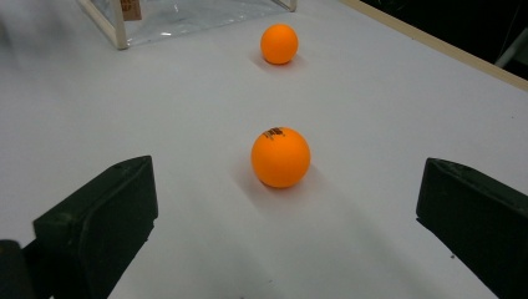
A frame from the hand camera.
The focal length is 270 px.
With the gripper opened to 2.1 centimeters, will the orange ball located at <280, 150> fit between the fingers? (yes/no)
No.
